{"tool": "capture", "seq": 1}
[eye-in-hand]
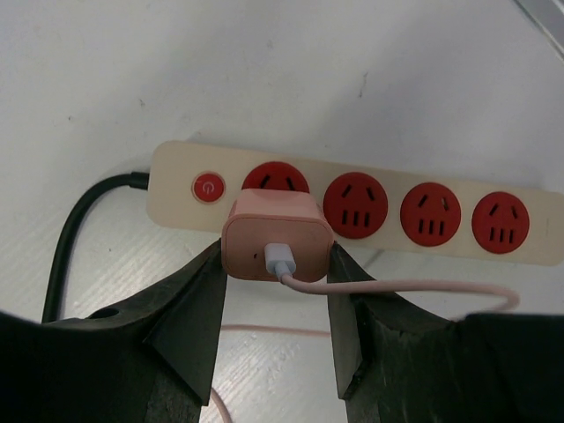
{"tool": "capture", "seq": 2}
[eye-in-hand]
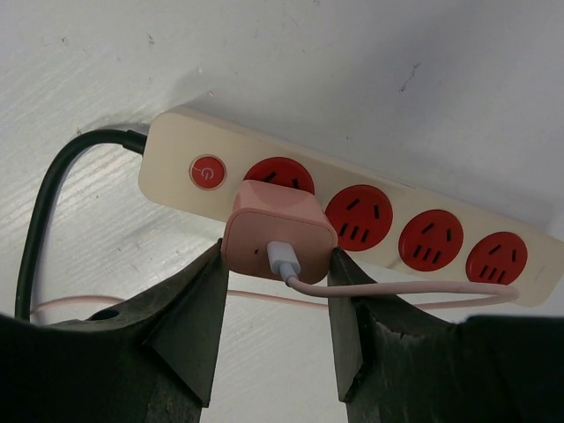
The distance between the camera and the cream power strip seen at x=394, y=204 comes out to 0.182 metres.
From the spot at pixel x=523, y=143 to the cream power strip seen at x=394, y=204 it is 0.101 metres.
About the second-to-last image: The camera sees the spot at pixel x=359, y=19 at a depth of 0.223 metres.
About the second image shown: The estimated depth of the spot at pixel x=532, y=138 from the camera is 0.210 metres.
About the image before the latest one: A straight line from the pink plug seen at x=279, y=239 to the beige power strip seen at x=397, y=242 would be 0.094 metres long.
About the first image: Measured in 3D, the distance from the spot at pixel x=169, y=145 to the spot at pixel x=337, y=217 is 0.096 metres.
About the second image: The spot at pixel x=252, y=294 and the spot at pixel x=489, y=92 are 0.186 metres apart.
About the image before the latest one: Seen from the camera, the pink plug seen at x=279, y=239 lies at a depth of 0.130 metres.
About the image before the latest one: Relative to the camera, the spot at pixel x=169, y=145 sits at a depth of 0.178 metres.
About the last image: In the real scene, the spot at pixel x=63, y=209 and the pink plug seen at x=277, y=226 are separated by 0.137 metres, point to point.
